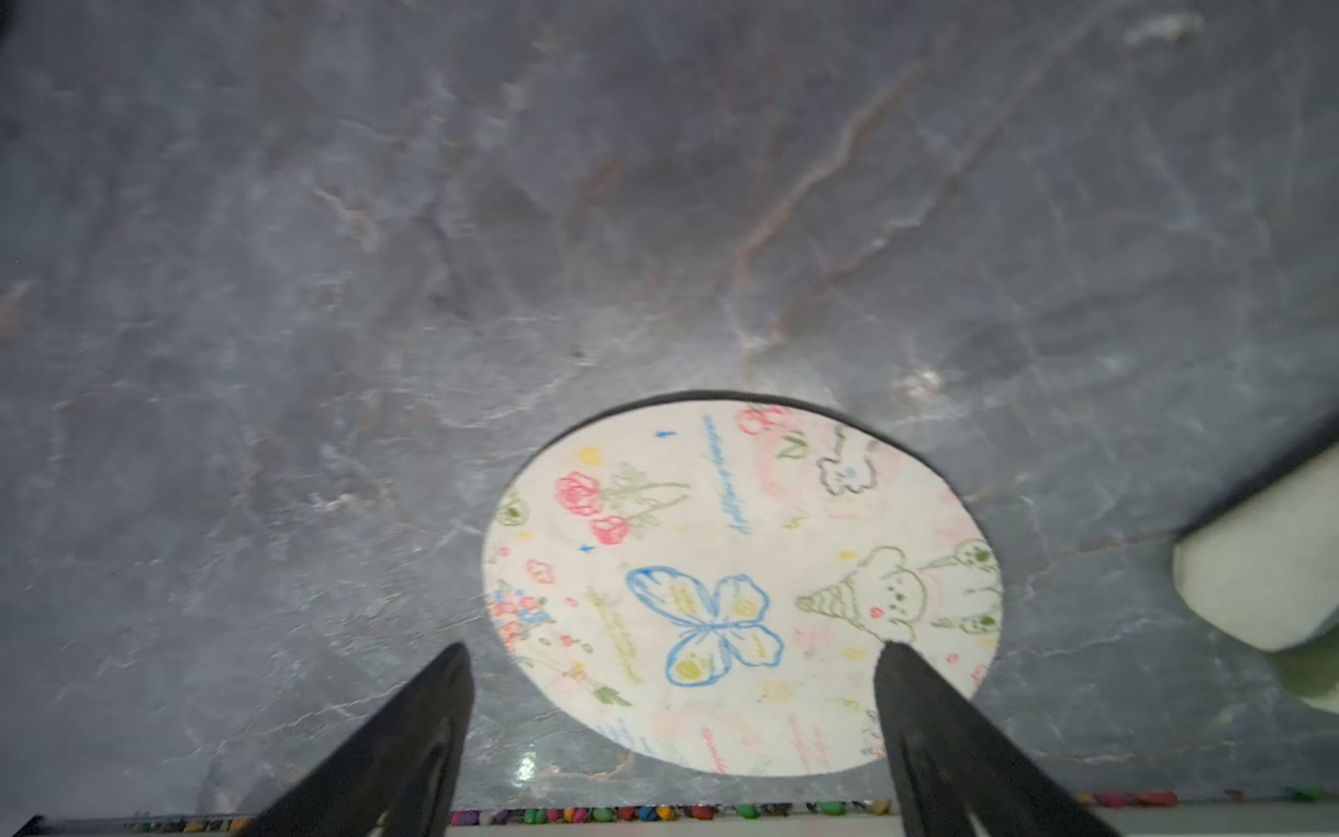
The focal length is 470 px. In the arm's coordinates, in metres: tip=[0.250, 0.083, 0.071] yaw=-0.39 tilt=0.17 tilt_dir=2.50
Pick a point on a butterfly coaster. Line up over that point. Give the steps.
Butterfly coaster: pixel (738, 579)
Spot straight below the gripper: (703, 498)
Gap right in the image ~ 0.013 m
Gap up in the image ~ -0.028 m
Image right, in the arm's axes = (cos(yaw), sin(yaw)) = (cos(-0.39), sin(-0.39)) = (0.925, -0.380)
Image up, in the arm's axes = (-sin(yaw), cos(yaw)) = (0.380, 0.925)
Move = gap right * image right + gap up * image up = 0.013 * (0.925, -0.380) + (-0.028) * (0.380, 0.925) = (0.001, -0.031) m
New position = tip + move = (0.250, 0.083) + (0.001, -0.031) = (0.251, 0.052) m
Length of the move = sqrt(0.001**2 + (-0.031)**2) = 0.031 m
Lined up already (within 0.02 m)? 0.031 >= 0.02, so no
